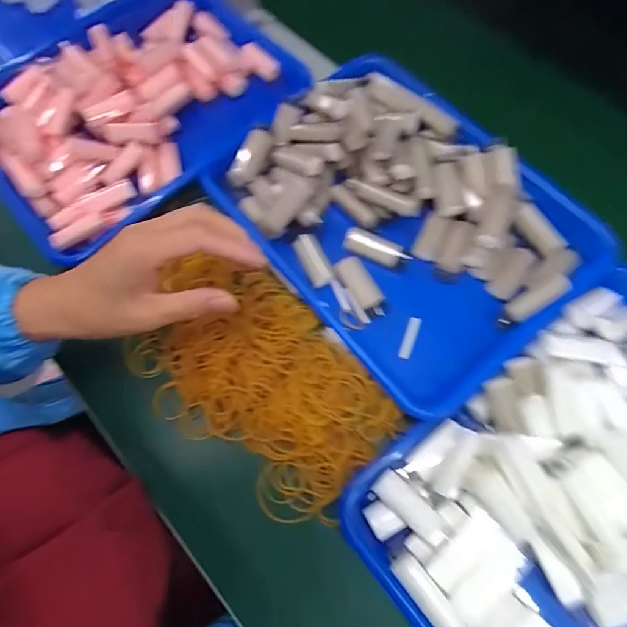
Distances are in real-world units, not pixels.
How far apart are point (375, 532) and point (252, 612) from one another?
0.114m

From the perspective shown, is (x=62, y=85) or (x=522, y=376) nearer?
(x=522, y=376)

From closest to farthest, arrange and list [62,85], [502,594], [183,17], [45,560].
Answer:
[45,560] → [502,594] → [62,85] → [183,17]

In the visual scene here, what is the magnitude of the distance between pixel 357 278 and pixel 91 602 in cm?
29.9

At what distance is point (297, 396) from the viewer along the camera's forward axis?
1.086 feet

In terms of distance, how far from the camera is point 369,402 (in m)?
0.339

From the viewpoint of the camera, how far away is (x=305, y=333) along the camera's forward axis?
35.9cm

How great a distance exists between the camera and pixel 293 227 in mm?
380

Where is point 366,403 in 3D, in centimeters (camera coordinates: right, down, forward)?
(4.4, 7.6, 33.9)

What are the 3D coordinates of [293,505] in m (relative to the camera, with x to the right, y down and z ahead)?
(-0.017, 0.157, 0.329)

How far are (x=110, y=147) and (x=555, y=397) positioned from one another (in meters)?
0.470

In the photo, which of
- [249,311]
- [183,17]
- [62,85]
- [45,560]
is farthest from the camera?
[183,17]

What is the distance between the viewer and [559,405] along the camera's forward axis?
31.5 centimetres

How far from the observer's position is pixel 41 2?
0.484 metres

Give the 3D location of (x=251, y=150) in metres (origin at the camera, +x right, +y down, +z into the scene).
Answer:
(-0.063, -0.165, 0.400)

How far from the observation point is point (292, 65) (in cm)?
44.1

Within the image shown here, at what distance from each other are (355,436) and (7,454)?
0.235 meters

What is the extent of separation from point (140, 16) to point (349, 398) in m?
0.505

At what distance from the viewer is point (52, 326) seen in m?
0.260

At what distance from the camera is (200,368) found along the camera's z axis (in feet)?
1.102

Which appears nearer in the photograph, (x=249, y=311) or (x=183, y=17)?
(x=249, y=311)

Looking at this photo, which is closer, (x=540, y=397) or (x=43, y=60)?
(x=540, y=397)

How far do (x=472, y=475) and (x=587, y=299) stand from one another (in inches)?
7.19
